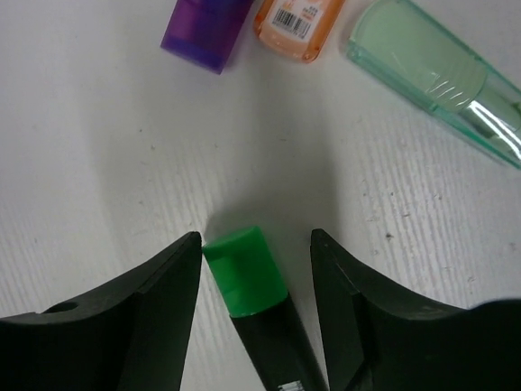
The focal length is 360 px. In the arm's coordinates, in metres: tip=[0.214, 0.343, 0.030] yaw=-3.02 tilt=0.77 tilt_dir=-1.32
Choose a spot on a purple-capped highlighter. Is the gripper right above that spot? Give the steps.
Purple-capped highlighter: pixel (208, 13)
Where the gripper would land: (256, 238)
Error right in the image ≈ -0.015 m
Error up in the image ≈ 0.086 m
Image right, in the arm's axes = (cos(yaw), sin(yaw)) = (cos(-3.02), sin(-3.02)) = (-0.993, -0.121)
Image up, in the arm's axes = (-sin(yaw), cos(yaw)) = (0.121, -0.993)
Move = error right * image right + error up * image up = -0.015 * (-0.993, -0.121) + 0.086 * (0.121, -0.993) = (0.025, -0.084) m
Target = tip + move = (0.214, 0.343) + (0.025, -0.084) = (0.239, 0.259) m
Distance to move = sqrt(0.025^2 + (-0.084)^2) = 0.088 m
Lined up (within 0.02 m)? 0.088 >= 0.02, so no
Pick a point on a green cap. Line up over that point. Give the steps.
Green cap: pixel (247, 266)
Where the gripper would land: (256, 238)
Error right in the image ≈ -0.002 m
Error up in the image ≈ -0.009 m
Image right, in the arm's axes = (cos(yaw), sin(yaw)) = (cos(-3.02), sin(-3.02)) = (-0.993, -0.121)
Image up, in the arm's axes = (-sin(yaw), cos(yaw)) = (0.121, -0.993)
Move = error right * image right + error up * image up = -0.002 * (-0.993, -0.121) + (-0.009) * (0.121, -0.993) = (0.001, 0.009) m
Target = tip + move = (0.214, 0.343) + (0.001, 0.009) = (0.215, 0.352) m
Distance to move = sqrt(0.001^2 + 0.009^2) = 0.009 m
Already lined up (within 0.02 m)? 0.009 < 0.02, so yes
